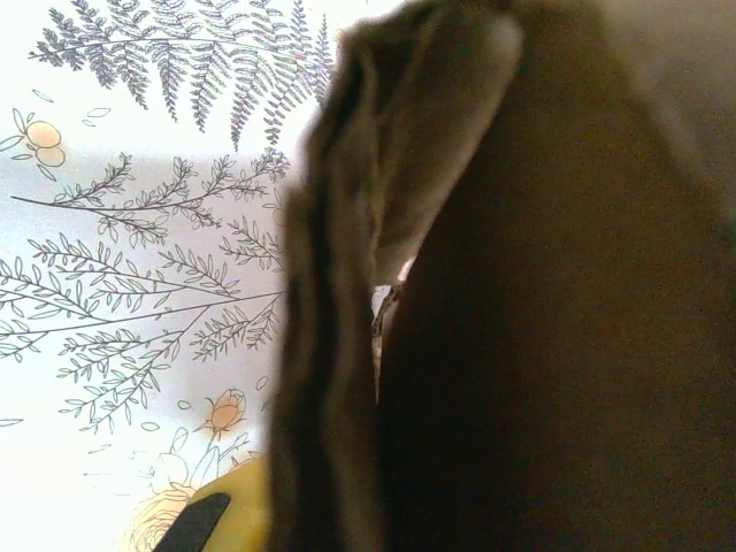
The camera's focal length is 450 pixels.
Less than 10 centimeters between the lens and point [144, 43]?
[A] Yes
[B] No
B
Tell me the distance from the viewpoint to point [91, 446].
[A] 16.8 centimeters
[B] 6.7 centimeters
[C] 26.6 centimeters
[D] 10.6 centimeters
A
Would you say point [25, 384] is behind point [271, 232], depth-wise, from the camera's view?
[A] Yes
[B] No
B
